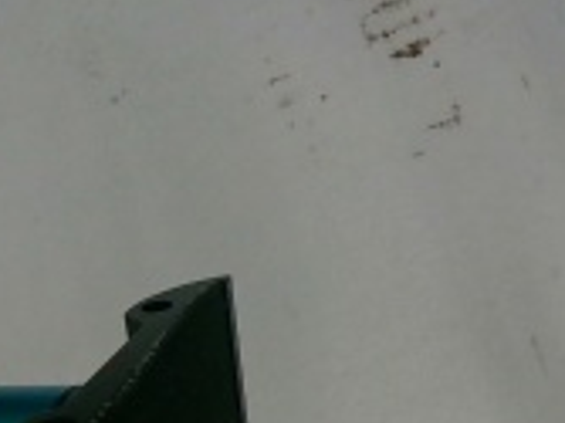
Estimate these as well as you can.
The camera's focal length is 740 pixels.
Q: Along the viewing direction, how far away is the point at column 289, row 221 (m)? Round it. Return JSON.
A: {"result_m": 0.29}
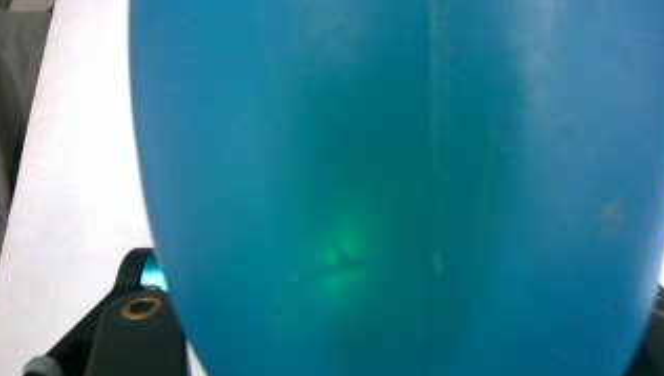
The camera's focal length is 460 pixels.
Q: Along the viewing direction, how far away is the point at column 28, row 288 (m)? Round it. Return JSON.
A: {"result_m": 0.20}
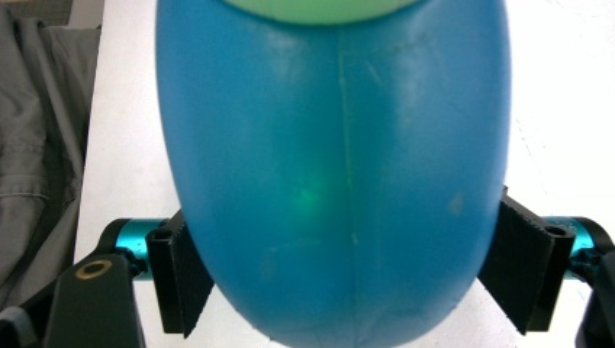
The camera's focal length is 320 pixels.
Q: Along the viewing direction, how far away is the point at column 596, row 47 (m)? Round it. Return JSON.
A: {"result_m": 0.23}
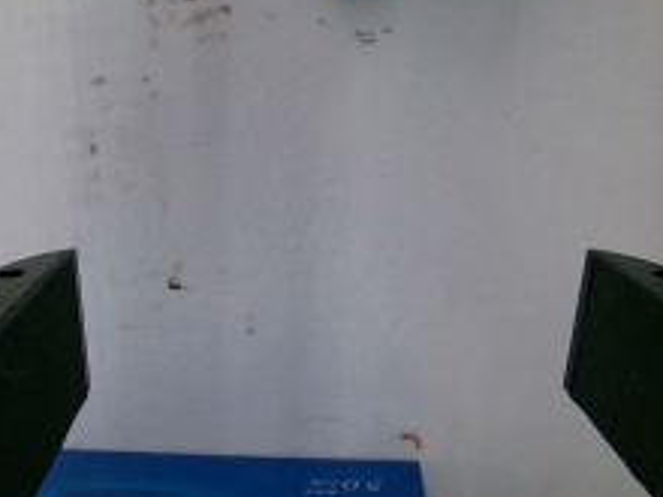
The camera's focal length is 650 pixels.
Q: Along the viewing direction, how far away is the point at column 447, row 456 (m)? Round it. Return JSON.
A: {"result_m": 0.31}
